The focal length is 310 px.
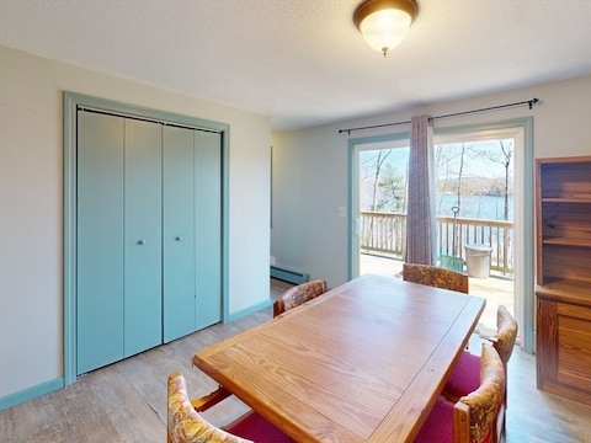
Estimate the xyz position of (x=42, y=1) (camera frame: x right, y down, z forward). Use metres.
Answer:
(-1.20, -1.05, 1.53)

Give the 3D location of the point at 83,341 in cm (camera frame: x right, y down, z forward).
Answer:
(-156, 89, 236)

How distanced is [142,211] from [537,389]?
3.26 metres

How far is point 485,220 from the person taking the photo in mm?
3271

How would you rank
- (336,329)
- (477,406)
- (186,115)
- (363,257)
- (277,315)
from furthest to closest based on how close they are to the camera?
(363,257) → (186,115) → (277,315) → (336,329) → (477,406)

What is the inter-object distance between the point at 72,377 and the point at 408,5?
10.3ft

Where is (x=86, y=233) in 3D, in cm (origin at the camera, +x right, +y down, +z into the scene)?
(-153, 9, 235)

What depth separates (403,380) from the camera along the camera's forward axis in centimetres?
101

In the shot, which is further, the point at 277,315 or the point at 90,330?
the point at 90,330

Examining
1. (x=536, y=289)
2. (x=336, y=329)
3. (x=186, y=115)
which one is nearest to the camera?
(x=336, y=329)

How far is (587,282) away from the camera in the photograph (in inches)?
82.8

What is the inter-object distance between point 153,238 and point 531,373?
3.21 meters

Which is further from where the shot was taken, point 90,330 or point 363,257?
point 363,257

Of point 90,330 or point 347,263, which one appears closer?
point 90,330

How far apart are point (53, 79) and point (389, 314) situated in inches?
104

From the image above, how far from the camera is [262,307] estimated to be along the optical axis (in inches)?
142

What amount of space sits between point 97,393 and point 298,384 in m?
1.90

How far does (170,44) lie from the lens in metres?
1.91

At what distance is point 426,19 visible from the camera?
60.7 inches

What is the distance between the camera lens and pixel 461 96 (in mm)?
2732

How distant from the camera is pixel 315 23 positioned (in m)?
1.61

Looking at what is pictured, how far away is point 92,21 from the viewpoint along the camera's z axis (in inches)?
66.4

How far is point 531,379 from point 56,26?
379cm
